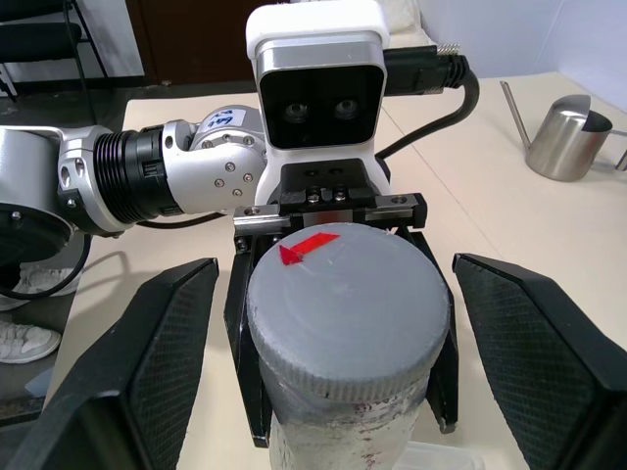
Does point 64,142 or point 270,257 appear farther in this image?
point 64,142

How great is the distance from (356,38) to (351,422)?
11.1 cm

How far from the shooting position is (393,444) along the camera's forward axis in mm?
100

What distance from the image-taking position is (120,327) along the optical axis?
0.066 meters

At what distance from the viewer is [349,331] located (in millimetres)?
77

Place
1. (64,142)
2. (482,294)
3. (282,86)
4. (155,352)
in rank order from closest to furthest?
(155,352) → (482,294) → (282,86) → (64,142)

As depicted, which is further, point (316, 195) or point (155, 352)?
point (316, 195)

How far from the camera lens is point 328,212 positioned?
145mm

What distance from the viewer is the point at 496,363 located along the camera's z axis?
0.082m

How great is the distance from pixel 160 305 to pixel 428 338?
0.174 feet

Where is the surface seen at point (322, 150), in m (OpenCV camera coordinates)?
(0.005, -0.035, 0.160)

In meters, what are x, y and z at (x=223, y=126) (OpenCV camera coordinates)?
(-0.049, -0.062, 0.222)

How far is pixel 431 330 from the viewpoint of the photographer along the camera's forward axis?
0.081 metres

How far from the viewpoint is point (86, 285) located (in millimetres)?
365

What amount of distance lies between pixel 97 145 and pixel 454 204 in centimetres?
38.8

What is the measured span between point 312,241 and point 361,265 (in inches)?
0.55

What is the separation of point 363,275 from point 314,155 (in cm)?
8.6

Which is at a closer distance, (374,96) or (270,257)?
(270,257)

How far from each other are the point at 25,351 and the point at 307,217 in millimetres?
1244

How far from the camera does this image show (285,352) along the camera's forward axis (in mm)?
74

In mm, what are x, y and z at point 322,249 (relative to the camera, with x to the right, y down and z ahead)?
(3, 4, 94)

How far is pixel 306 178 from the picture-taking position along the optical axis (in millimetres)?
155

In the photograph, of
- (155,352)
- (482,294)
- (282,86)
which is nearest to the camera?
(155,352)
